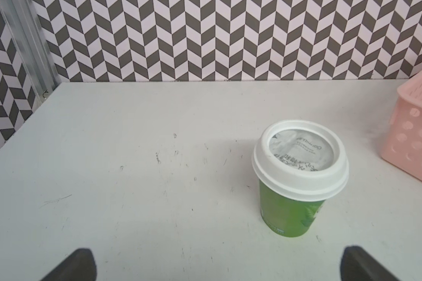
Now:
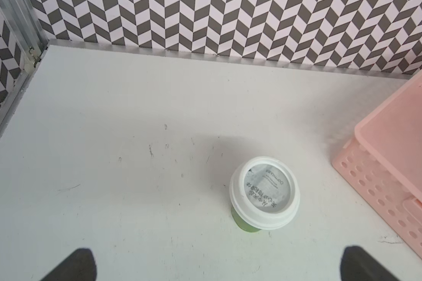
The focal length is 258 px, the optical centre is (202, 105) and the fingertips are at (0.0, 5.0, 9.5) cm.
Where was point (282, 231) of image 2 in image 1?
[336, 232]
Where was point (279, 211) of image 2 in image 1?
[323, 173]
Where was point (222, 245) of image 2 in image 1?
[253, 254]
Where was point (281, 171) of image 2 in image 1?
[315, 135]
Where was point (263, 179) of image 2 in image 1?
[293, 146]
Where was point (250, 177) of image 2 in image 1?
[277, 147]
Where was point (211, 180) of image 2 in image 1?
[231, 182]
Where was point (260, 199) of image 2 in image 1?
[294, 165]
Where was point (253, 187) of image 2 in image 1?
[283, 156]
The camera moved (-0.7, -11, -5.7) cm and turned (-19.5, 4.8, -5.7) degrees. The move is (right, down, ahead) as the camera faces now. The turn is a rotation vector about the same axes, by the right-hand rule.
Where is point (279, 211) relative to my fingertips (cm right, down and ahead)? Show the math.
In image 1: (323, 173)
Lens distortion: small
With the camera's turn undone = (323, 173) rotated by (19.5, -4.8, 5.7) degrees = (291, 93)
Parallax in y = 93 - 211 = -118 px
Pixels from centre = 93 - 105 = -12 px
Depth = (focal length · move down - pixels from centre · move ahead) / parallax = (258 · (-11) - (-12) · (-5.7)) / (-118) = (-2838 - 68.4) / (-118) = -2906.4 / (-118) = 24.6 cm
Right of the camera ≈ 7.3 cm
Down from the camera ≈ 9.5 cm
Offset = (right, down, depth) - fingertips = (7.3, 9.5, 24.6) - (0.0, 5.0, 9.5) = (7.3, 4.5, 15.1) cm
Between the fingers? no
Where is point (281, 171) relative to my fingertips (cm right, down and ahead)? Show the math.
In image 1: (315, 135)
Lens distortion: small
With the camera's turn undone = (315, 135) rotated by (19.5, -4.8, 5.7) degrees = (292, 57)
Parallax in y = 57 - 171 = -114 px
Pixels from centre = 57 - 105 = -48 px
Depth = (focal length · move down - pixels from centre · move ahead) / parallax = (258 · (-11) - (-48) · (-5.7)) / (-114) = (-2838 - 273.6) / (-114) = -3111.6 / (-114) = 27.3 cm
Right of the camera ≈ 8.2 cm
Down from the camera ≈ 6.5 cm
Offset = (right, down, depth) - fingertips = (8.2, 6.5, 27.3) - (0.0, 5.0, 9.5) = (8.2, 1.5, 17.8) cm
Between the fingers? no
